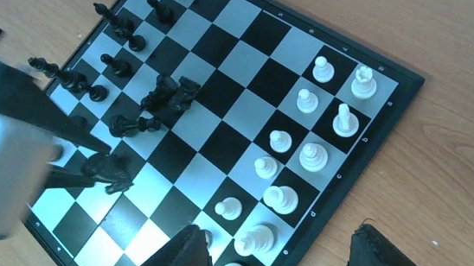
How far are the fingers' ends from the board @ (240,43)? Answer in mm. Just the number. 215
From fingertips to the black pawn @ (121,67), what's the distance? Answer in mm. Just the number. 258
